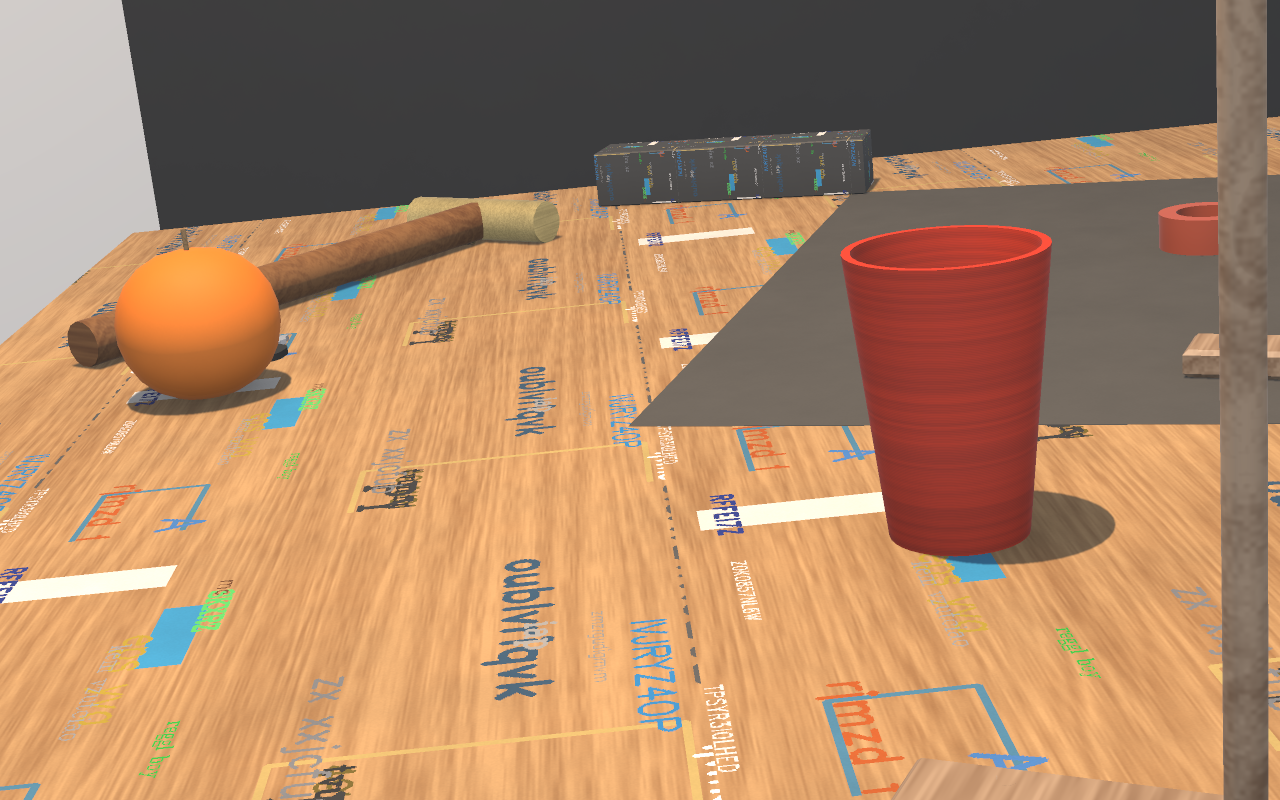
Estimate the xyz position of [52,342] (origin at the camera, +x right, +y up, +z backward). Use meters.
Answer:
(-0.333, 0.033, -1.056)

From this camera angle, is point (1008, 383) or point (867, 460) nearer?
point (1008, 383)

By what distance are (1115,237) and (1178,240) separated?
6.1cm

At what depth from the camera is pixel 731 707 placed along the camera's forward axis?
0.521 metres

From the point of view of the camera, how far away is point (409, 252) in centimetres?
116.1

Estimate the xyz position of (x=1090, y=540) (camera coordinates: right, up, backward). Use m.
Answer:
(0.149, -0.046, -0.615)

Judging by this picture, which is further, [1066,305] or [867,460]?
[1066,305]

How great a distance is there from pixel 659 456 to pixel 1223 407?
381 mm

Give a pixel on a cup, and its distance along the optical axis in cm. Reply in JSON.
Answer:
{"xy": [952, 379], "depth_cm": 59.0}

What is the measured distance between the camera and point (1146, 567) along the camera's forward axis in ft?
1.932

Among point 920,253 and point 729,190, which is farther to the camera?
point 729,190

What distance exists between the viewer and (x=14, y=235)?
328.3cm

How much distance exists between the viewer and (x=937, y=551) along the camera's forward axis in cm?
61.5

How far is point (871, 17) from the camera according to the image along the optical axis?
1511mm

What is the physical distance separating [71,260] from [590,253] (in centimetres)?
240.1

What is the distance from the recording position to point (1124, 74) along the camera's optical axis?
153.3cm

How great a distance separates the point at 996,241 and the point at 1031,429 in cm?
6.7

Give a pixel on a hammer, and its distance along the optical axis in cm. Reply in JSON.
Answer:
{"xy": [367, 255], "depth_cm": 113.2}

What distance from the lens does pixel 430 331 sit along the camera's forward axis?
99.4 centimetres
